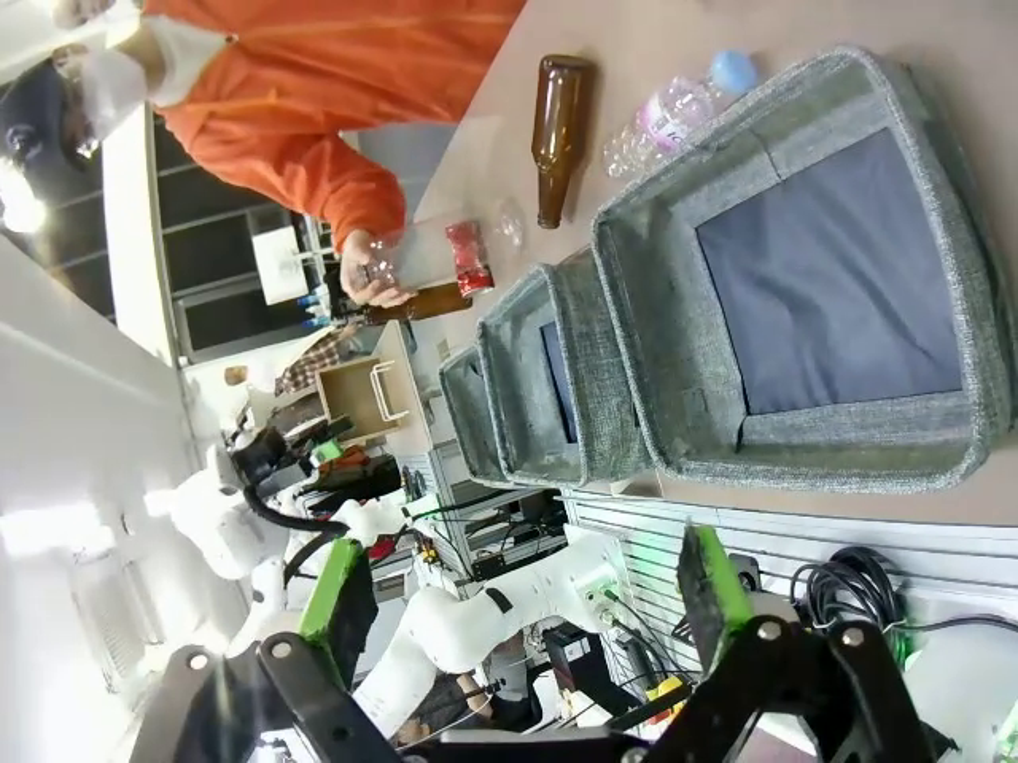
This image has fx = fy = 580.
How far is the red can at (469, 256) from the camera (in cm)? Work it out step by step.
Real size ≈ 11.7 cm
Edges: (461, 223), (479, 294)
Apparent size = √((479 − 461)² + (294 − 223)²) = 73 px
Depth = focal length × real size / apparent size = 580 × 11.7 / 73 = 93.0 cm
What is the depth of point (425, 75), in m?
0.758
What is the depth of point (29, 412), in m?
2.054
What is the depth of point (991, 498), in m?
0.260
